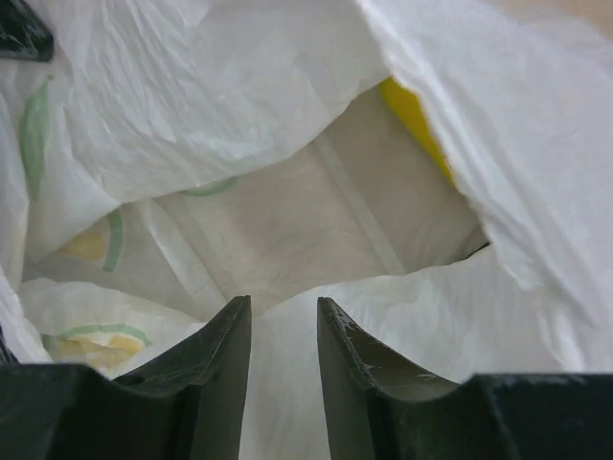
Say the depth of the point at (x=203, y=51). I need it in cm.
Depth: 15.8 cm.
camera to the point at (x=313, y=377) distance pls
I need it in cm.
I'd say 18.8 cm.
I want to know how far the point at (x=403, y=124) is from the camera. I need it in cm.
Roughly 25.5 cm.
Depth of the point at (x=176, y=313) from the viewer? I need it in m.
The camera is 0.200 m from the point at (x=176, y=313).
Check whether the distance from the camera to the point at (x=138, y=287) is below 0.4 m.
Yep.
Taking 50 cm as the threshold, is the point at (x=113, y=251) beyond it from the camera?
Nope.
